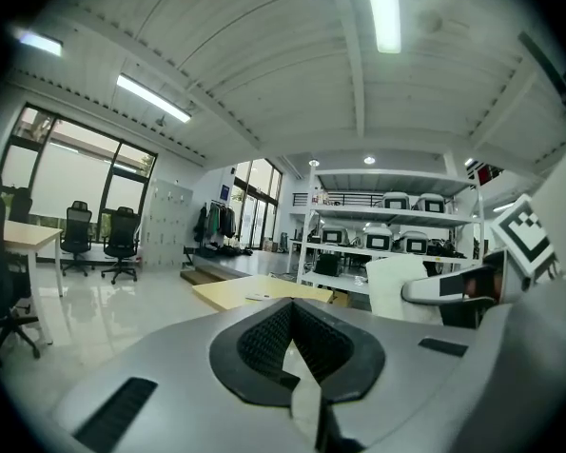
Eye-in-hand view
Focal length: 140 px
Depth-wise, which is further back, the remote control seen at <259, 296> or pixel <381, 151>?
Pixel <381, 151>, by depth.

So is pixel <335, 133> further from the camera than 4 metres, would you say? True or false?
false

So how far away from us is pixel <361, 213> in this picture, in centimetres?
Estimated at 142.8 centimetres.

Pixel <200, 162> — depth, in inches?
That's 133.8 inches.

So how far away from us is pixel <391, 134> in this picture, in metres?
The depth is 1.592 metres.

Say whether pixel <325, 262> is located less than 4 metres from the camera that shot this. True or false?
true

